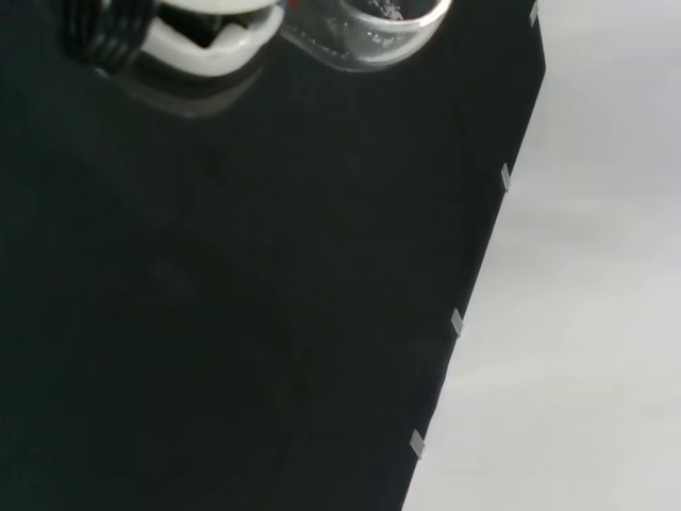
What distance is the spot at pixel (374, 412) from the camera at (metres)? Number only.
0.669
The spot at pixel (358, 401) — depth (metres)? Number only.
0.635
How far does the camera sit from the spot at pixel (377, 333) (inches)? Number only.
25.9
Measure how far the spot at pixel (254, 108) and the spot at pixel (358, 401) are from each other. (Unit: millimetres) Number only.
314
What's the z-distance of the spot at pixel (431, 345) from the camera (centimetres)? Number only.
78.6
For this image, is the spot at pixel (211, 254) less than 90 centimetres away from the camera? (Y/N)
Y
